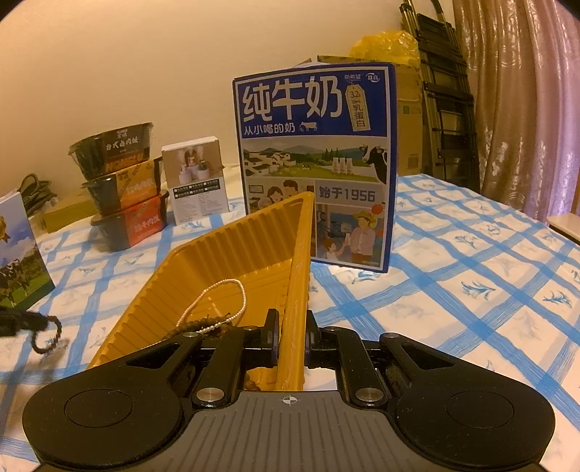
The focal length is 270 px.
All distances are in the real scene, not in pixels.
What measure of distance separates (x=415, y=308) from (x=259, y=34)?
1.237 metres

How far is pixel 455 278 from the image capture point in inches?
12.92

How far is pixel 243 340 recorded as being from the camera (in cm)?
8.7

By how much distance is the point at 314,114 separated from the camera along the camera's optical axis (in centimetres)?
30.7

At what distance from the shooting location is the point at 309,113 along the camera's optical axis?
30.9cm

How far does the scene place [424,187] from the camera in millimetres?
718

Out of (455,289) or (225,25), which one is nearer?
(455,289)

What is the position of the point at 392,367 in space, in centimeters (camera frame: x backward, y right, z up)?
(-7.2, 3.1, -3.5)

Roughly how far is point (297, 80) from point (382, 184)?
0.554 ft

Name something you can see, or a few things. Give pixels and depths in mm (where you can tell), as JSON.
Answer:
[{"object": "white pearl necklace", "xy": [221, 301]}, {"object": "blue milk carton box", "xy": [315, 163], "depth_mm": 336}, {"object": "ladder", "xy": [446, 94], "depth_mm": 1141}]

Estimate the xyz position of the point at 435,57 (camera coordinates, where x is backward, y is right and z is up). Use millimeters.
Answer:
(-1073, 827, 1094)

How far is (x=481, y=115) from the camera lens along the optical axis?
1192 millimetres

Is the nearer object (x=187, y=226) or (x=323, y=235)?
(x=323, y=235)

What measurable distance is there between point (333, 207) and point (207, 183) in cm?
34.3

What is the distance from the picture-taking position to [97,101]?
0.807m

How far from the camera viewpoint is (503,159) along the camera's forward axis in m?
1.142

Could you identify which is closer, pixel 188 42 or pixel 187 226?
pixel 187 226

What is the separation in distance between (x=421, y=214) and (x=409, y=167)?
0.383m
